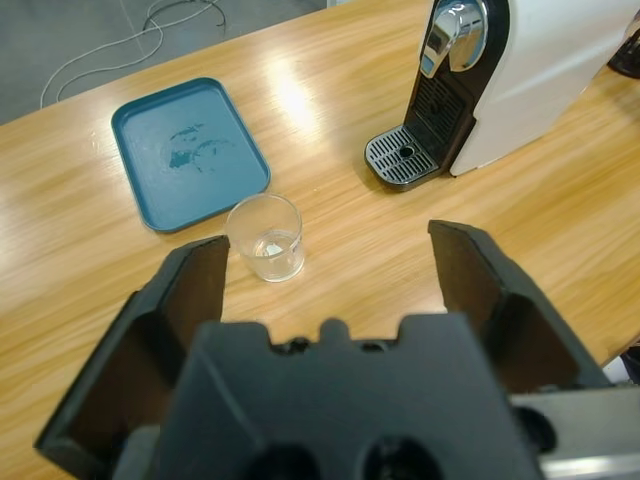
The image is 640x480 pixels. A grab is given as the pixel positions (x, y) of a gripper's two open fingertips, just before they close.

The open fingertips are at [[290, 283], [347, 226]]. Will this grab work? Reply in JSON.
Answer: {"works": false, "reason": "slips"}

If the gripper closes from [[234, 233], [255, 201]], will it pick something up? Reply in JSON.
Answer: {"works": false, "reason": "slips"}

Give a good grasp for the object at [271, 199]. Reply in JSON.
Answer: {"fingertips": [[229, 249], [307, 219]]}

